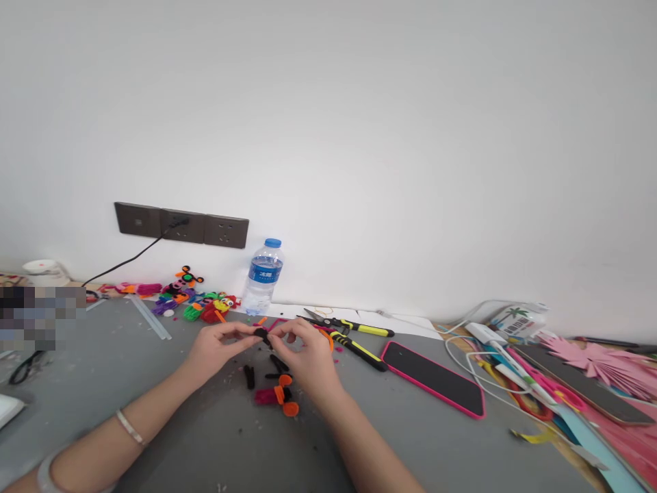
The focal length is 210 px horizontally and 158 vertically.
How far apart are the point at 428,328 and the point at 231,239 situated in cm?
53.4

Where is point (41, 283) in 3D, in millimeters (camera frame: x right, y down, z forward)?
(-605, 107, 310)

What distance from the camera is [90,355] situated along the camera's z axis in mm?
247

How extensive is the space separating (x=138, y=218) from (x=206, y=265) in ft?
0.61

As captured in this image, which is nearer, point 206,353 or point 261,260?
point 206,353

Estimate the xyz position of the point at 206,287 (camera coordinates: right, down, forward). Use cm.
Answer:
(-29.0, 13.2, 45.4)

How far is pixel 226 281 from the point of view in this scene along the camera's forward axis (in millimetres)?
456

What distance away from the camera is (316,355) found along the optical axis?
0.28 meters

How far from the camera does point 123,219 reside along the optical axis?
32.2cm

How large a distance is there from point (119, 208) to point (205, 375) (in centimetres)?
39.9

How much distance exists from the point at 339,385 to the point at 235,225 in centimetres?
35.5

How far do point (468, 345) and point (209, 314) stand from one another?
1.916ft

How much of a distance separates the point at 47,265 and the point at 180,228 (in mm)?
342

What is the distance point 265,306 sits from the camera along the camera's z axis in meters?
0.44

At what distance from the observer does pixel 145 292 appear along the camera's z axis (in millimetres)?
385

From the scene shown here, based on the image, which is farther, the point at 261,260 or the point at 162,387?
the point at 261,260

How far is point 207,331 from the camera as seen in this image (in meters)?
0.27

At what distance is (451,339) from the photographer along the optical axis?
22.28 inches

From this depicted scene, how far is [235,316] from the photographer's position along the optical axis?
0.44m

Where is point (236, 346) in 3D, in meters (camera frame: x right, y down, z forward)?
(-0.128, 0.187, 0.276)
